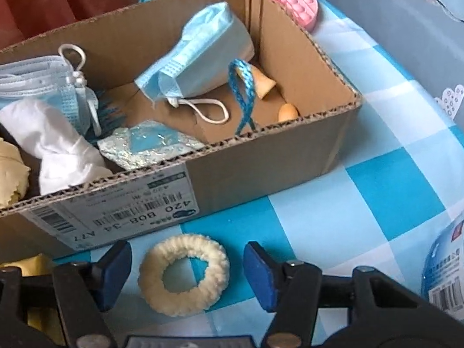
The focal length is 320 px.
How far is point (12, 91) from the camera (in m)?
0.185
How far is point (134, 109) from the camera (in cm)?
23.4
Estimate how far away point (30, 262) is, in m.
0.117
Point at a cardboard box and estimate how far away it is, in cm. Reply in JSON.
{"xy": [236, 170], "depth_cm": 15.0}
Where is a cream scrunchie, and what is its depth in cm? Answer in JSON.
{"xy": [186, 303], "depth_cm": 14.6}
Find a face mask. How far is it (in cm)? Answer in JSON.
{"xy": [215, 38], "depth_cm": 19.1}
